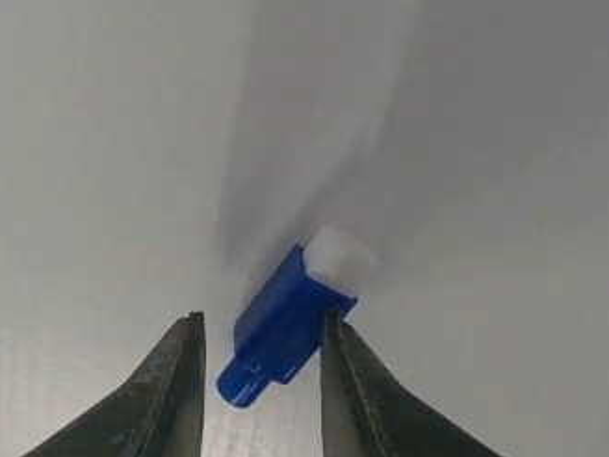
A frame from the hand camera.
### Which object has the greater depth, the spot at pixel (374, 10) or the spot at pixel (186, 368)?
spot at pixel (374, 10)

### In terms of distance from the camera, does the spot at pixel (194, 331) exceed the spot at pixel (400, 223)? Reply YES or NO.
NO

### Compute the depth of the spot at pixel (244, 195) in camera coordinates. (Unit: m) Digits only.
0.153

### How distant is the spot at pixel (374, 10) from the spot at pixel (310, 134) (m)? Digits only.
0.025

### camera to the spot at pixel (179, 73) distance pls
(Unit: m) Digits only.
0.145

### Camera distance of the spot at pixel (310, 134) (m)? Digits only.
0.147

